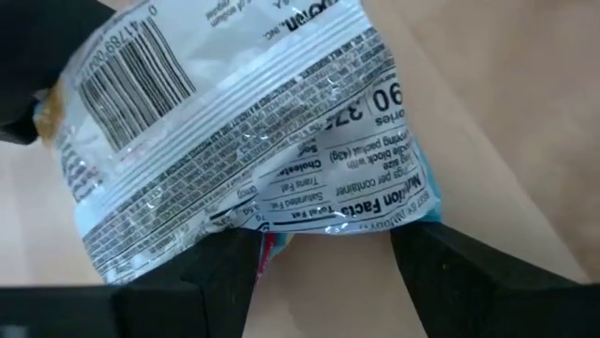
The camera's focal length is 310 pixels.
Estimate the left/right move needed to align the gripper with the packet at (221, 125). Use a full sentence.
Centering the tool tip on the packet at (221, 125) calls for a sideways translation of 29 millimeters to the left.

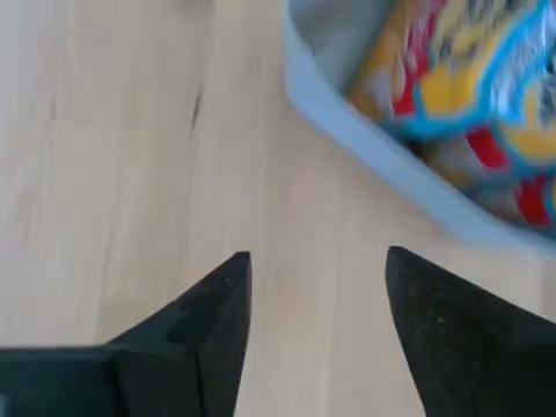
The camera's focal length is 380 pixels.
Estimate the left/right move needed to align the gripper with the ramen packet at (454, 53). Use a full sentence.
Centering the tool tip on the ramen packet at (454, 53) calls for a sideways translation of 71 millimeters to the right.

